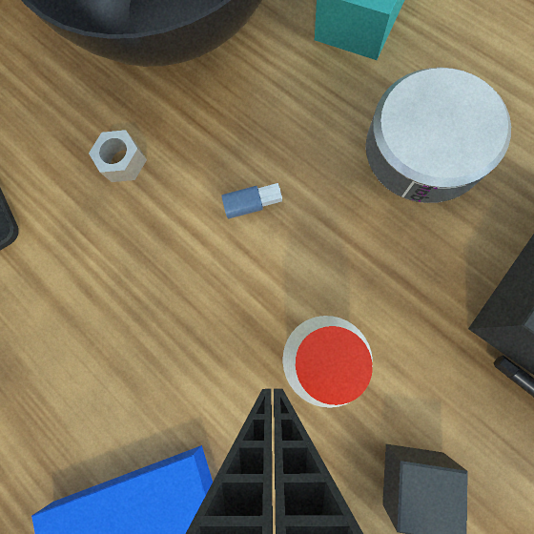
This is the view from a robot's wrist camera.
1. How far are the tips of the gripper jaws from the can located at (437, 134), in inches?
About 7.9 inches
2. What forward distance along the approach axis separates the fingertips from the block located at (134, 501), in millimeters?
About 41 millimeters
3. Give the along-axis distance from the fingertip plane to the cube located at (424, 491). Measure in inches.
About 1.2 inches
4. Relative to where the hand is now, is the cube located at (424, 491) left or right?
Right
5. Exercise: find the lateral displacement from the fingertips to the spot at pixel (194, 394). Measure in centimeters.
Left by 5.1 centimeters
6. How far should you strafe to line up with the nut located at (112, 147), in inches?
Left by 4.7 inches
